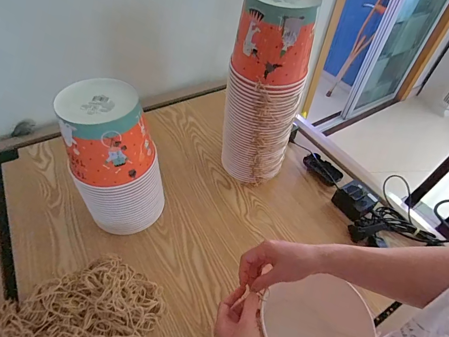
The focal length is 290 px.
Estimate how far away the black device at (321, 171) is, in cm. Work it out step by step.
Endpoints: (306, 155), (338, 182)
Real size ≈ 11.3 cm
Apparent size = √((338 − 306)² + (182 − 155)²) = 42 px
Distance from the camera = focal length × real size / apparent size = 290 × 11.3 / 42 = 78.0 cm
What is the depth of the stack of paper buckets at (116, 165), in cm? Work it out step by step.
Endpoints: (92, 78), (131, 234)
Real size ≈ 31.5 cm
Apparent size = √((131 − 92)² + (234 − 78)²) = 161 px
Distance from the camera = focal length × real size / apparent size = 290 × 31.5 / 161 = 56.7 cm
